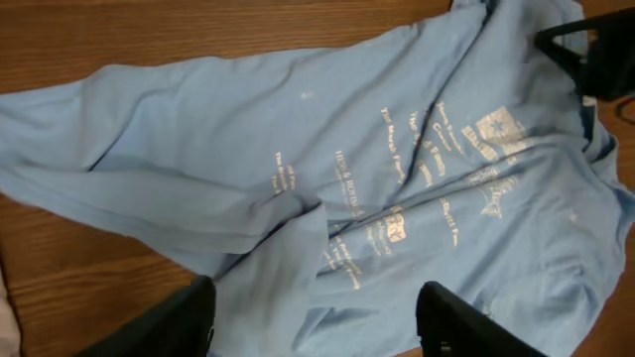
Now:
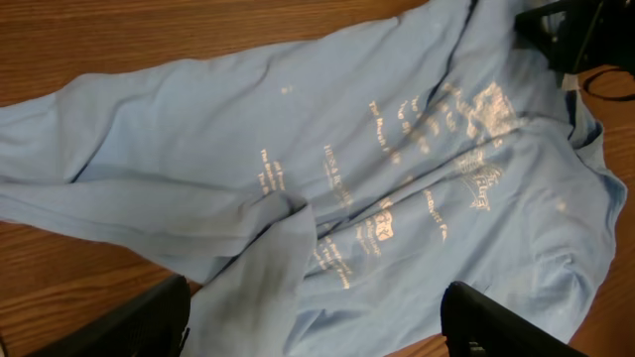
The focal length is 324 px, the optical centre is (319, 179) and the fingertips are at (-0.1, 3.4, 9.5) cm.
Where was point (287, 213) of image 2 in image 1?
[299, 212]
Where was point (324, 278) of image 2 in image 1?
[335, 277]
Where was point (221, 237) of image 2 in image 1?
[232, 234]
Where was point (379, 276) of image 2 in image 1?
[389, 277]
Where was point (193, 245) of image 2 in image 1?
[204, 241]
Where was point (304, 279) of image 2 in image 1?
[316, 277]
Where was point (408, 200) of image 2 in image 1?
[420, 206]
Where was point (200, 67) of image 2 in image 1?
[224, 66]
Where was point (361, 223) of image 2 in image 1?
[371, 224]
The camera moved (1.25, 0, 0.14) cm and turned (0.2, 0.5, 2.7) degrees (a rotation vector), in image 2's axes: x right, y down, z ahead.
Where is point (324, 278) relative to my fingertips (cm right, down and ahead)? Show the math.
Same point in image 1: (335, 277)
Lens distortion: small
With the camera's turn undone = (335, 277) rotated by (-0.2, -0.5, -2.7) degrees = (337, 277)
Parallax in x = 337 - 324 = 13 px
Pixels from centre = 337 - 319 = 18 px
Depth = (focal length * move right - pixels from centre * move ahead) / parallax = (324 * 1.25 - 18 * 0.14) / 13 = (405 - 2.52) / 13 = 402.48 / 13 = 31.0 cm
Right of the camera = (x - centre x) * depth / focal length = (324 - 319) * 31.0 / 324 = 0.5 cm
Down from the camera = (y - centre y) * depth / focal length = (278 - 179) * 31.0 / 324 = 9.5 cm
Offset = (right, down, depth) - fingertips = (0.5, 9.5, 31.0) - (-0.1, 3.4, 9.5) = (0.6, 6.1, 21.5) cm
Between the fingers? no
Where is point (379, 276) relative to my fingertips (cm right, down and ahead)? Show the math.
Same point in image 1: (389, 277)
Lens distortion: small
With the camera's turn undone = (389, 277) rotated by (-0.2, -0.5, -2.7) degrees = (391, 275)
Parallax in x = 391 - 379 = 12 px
Pixels from centre = 391 - 319 = 72 px
Depth = (focal length * move right - pixels from centre * move ahead) / parallax = (324 * 1.25 - 72 * 0.14) / 12 = (405 - 10.08) / 12 = 394.92 / 12 = 32.9 cm
Right of the camera = (x - centre x) * depth / focal length = (379 - 319) * 32.9 / 324 = 6.1 cm
Down from the camera = (y - centre y) * depth / focal length = (276 - 179) * 32.9 / 324 = 9.8 cm
Offset = (right, down, depth) - fingertips = (6.1, 9.8, 32.9) - (-0.1, 3.4, 9.5) = (6.2, 6.4, 23.4) cm
Between the fingers? no
